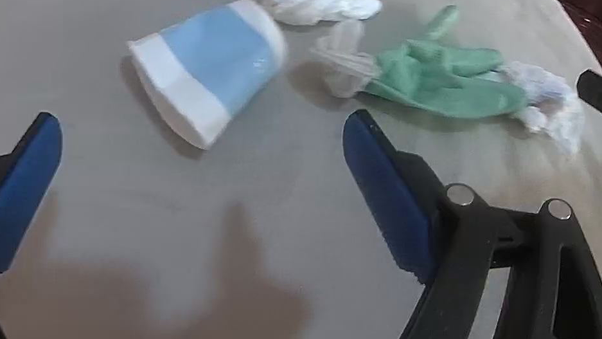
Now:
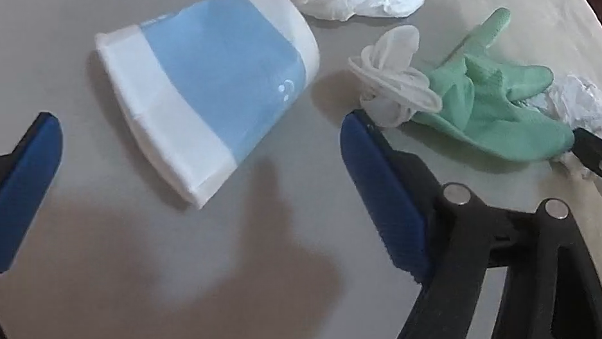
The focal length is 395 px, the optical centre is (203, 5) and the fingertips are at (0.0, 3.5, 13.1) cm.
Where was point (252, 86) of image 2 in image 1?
[237, 64]
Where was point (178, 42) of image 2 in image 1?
[186, 40]
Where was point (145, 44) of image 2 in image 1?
[163, 43]
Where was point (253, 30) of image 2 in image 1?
[237, 30]
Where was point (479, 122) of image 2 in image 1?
[427, 92]
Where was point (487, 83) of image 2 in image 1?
[430, 60]
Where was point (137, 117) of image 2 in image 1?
[160, 90]
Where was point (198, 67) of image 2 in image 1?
[200, 55]
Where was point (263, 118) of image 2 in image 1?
[247, 85]
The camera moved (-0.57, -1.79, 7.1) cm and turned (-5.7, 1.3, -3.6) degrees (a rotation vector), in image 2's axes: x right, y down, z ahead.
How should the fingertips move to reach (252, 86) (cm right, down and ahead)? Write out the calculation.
Same point in image 1: (237, 64)
Lens distortion: small
With the camera's turn undone = (237, 64) rotated by (5.7, -1.3, 3.6) degrees = (225, 26)
Shift in y = 26 - 86 = -60 px
Pixels from centre = 26 - 5 = 21 px
Depth = (focal length * move down - pixels from centre * move ahead) / shift = (395 * (-1.79) - 21 * 7.1) / (-60) = (-707.05 - 149.1) / (-60) = -856.15 / (-60) = 14.3 cm
Right of the camera = (x - centre x) * depth / focal length = (252 - 203) * 14.3 / 395 = 1.8 cm
Down from the camera = (y - centre y) * depth / focal length = (86 - 5) * 14.3 / 395 = 2.9 cm
Offset = (right, down, depth) - fingertips = (1.8, 2.9, 14.3) - (0.0, 3.5, 13.1) = (1.8, -0.6, 1.2) cm
If I closed now, would that point be between the fingertips? maybe
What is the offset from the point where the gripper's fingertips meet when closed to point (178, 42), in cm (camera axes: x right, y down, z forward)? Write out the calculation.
Same point in image 1: (186, 40)
Lens distortion: small
With the camera's turn undone = (186, 40) rotated by (5.7, -1.3, 3.6) degrees = (176, -1)
Shift in y = -1 - 42 = -43 px
Pixels from centre = -1 - 5 = -6 px
Depth = (focal length * move down - pixels from centre * move ahead) / shift = (395 * (-1.79) - (-6) * 7.1) / (-43) = (-707.05 - (-42.6)) / (-43) = -664.45 / (-43) = 15.5 cm
Right of the camera = (x - centre x) * depth / focal length = (178 - 203) * 15.5 / 395 = -1.0 cm
Down from the camera = (y - centre y) * depth / focal length = (42 - 5) * 15.5 / 395 = 1.5 cm
Offset = (right, down, depth) - fingertips = (-1.0, 1.5, 15.5) - (0.0, 3.5, 13.1) = (-1.0, -2.0, 2.4) cm
If I closed now, would that point be between the fingertips? no
